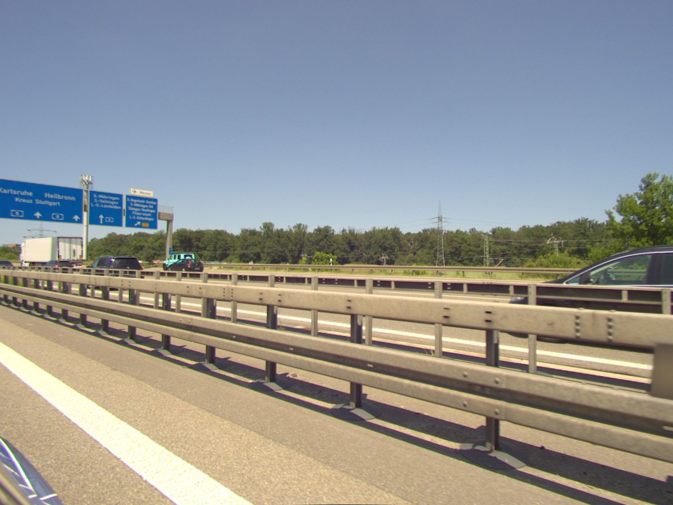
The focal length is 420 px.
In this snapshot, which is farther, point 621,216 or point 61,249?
point 61,249

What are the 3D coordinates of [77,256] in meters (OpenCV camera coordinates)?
(-30.11, 0.46, 49.56)

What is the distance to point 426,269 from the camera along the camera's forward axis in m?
30.2

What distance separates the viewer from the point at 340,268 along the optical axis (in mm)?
35715

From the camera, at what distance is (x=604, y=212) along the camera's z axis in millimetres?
27253

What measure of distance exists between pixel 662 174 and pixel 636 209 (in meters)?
2.84

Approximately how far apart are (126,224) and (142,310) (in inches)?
1870

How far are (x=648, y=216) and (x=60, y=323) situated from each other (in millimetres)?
30134

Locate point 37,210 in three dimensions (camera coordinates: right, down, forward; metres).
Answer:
(-33.86, -4.62, 48.39)

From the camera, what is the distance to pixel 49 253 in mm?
52241

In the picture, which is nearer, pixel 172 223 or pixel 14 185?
pixel 14 185

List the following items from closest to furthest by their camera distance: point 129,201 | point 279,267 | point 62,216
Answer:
point 279,267 → point 62,216 → point 129,201

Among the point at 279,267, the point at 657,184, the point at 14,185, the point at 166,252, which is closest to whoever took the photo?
the point at 657,184

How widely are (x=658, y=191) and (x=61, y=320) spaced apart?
103ft

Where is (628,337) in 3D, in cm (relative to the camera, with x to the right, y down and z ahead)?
(168, 47, 237)

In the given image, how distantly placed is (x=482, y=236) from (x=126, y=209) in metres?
48.9

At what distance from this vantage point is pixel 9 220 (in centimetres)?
4656

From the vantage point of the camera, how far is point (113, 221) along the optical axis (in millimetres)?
54194

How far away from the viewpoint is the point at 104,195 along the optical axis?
53536mm

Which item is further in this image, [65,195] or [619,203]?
[65,195]

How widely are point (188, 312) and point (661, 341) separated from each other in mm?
11915

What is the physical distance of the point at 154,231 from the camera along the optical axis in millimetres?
57881

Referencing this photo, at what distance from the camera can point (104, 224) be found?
5337cm
